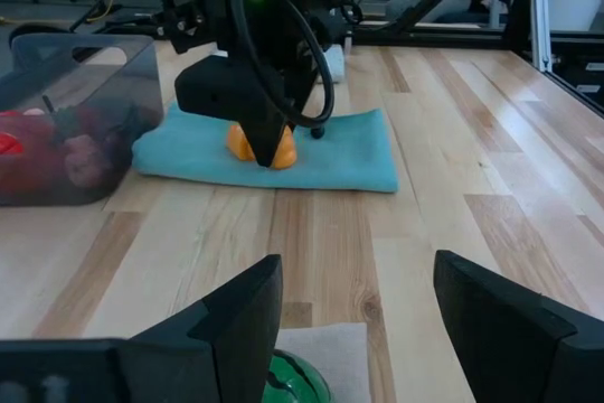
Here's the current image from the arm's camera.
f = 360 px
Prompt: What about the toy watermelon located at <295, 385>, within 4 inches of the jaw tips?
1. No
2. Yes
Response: 2

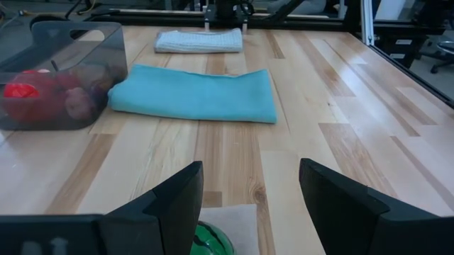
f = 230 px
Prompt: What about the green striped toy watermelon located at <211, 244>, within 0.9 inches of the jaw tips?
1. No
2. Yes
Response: 1

